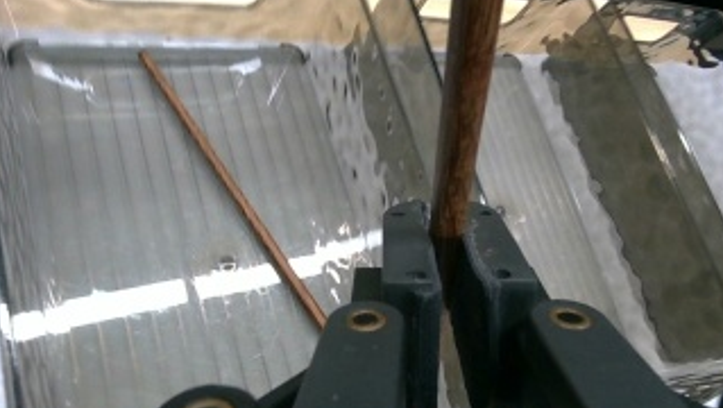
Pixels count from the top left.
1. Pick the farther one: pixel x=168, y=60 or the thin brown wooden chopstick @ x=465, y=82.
pixel x=168, y=60
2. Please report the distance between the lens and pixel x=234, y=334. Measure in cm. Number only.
23.1
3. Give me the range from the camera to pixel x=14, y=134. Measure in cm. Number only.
22.7
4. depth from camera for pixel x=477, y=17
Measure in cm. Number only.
6.8
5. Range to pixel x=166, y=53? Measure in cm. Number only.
27.2
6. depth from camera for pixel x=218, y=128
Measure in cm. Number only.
26.8
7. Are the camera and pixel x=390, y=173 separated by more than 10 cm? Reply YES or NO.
YES
